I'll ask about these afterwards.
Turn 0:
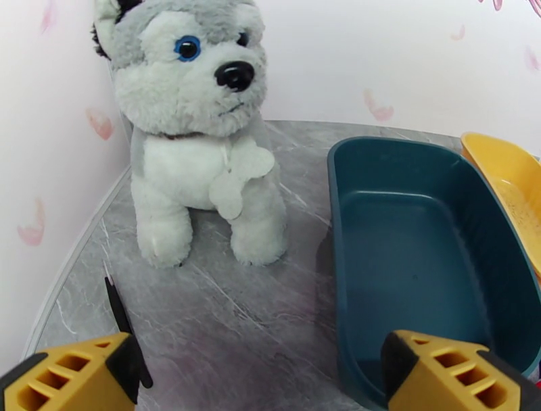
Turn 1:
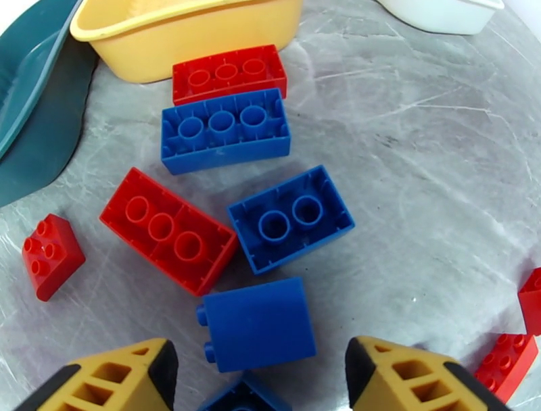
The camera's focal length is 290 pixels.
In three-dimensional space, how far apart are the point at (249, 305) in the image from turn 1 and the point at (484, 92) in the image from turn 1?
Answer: Roughly 24.8 cm in a straight line.
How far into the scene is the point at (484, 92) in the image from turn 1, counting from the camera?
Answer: Estimated at 16.5 cm.
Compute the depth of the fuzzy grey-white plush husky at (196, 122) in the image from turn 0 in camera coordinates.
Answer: I'd estimate 14.7 cm.
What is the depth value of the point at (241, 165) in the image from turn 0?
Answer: 17.7 cm.
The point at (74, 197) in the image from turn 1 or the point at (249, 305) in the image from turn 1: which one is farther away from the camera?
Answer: The point at (74, 197) in the image from turn 1 is further away.
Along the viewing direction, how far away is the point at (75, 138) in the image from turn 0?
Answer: Somewhere near 31.2 cm.
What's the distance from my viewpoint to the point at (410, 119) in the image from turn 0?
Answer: It's about 40.3 cm away.
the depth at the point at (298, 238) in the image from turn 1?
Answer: I'd say 12.3 cm.
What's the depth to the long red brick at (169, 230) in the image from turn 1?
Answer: About 12.7 cm from the camera.
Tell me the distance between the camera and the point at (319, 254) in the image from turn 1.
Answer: Approximately 13.7 cm.
